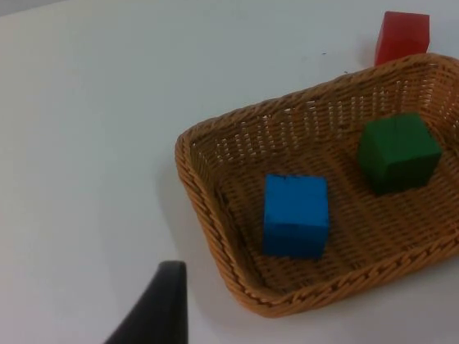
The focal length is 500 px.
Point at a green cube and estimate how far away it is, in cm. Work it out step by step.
Position in the image: (398, 152)
Endpoints: (359, 164), (438, 142)
Size in the image = √((438 - 359)² + (164 - 142)²) = 82 px
Actual size ≈ 7.1 cm
Distance from the camera = focal length · actual size / size in the image = 500 · 7.1 / 82 = 43.3 cm
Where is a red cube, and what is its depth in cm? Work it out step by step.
Position in the image: (402, 36)
Endpoints: (378, 37), (428, 42)
Size in the image = √((428 - 378)² + (42 - 37)²) = 50 px
Actual size ≈ 5.2 cm
Distance from the camera = focal length · actual size / size in the image = 500 · 5.2 / 50 = 52.0 cm
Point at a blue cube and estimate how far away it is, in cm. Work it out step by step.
Position in the image: (296, 215)
Endpoints: (295, 256), (297, 175)
Size in the image = √((297 - 295)² + (256 - 175)²) = 81 px
Actual size ≈ 6.7 cm
Distance from the camera = focal length · actual size / size in the image = 500 · 6.7 / 81 = 41.4 cm
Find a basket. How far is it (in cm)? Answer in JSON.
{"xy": [205, 196], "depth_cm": 40.8}
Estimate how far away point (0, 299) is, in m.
0.43
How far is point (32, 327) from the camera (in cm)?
41.0
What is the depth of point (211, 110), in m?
0.56
